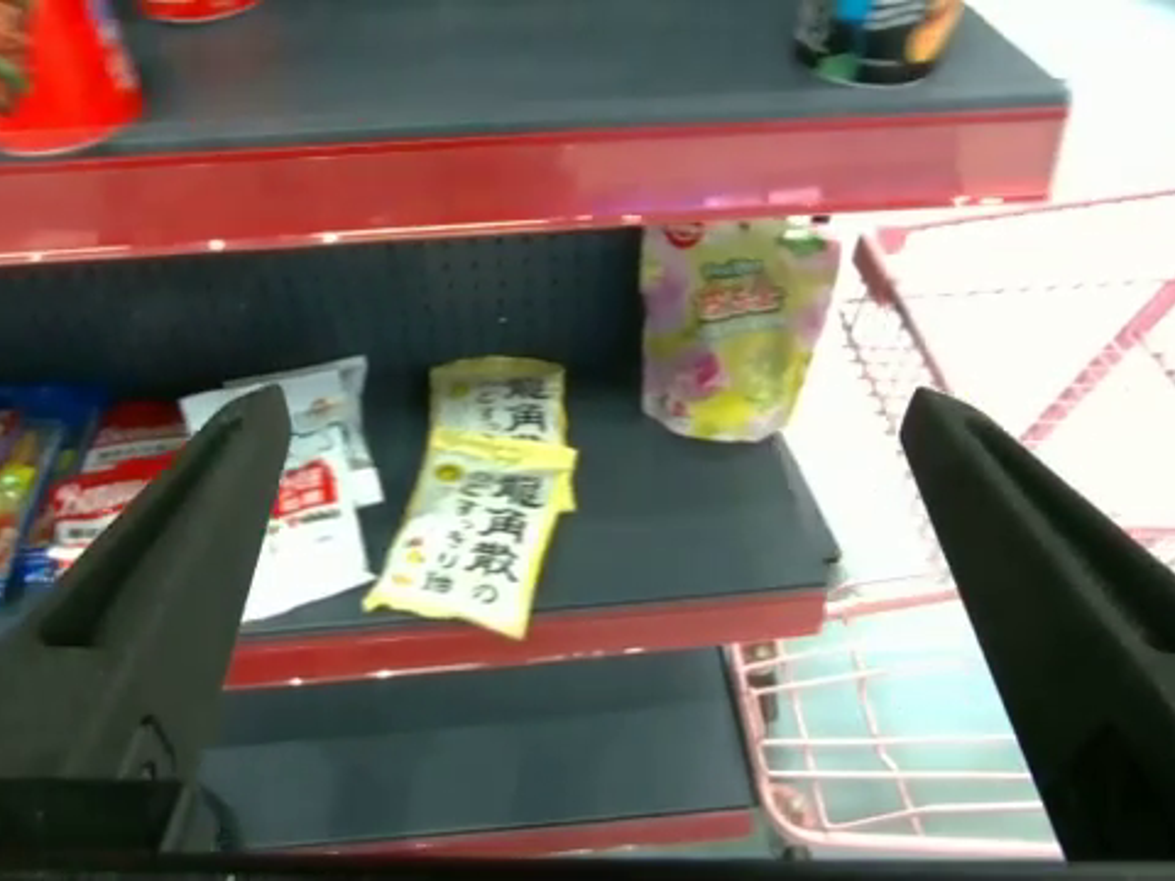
distance camera the can seen at (867, 40)
(in mm) Answer in a sentence. -> The depth is 336 millimetres.
Estimate depth: the cart seen at (884, 742). (in mm) Answer in a sentence. -> The camera is 1019 millimetres from the cart seen at (884, 742).
Planning a pinch grasp on the yellow snack bag seen at (471, 542): how wide is it? (in mm) Tell me briefly. -> Looks like 121 millimetres.
What's the depth to the yellow snack bag seen at (471, 542)? (in mm) Tell me briefly. -> Somewhere near 659 millimetres.
Based on this photo, what's the distance between the yellow snack bag seen at (471, 542) and the cart seen at (884, 742)? (in mm) Tell me briefly. -> Around 680 millimetres.
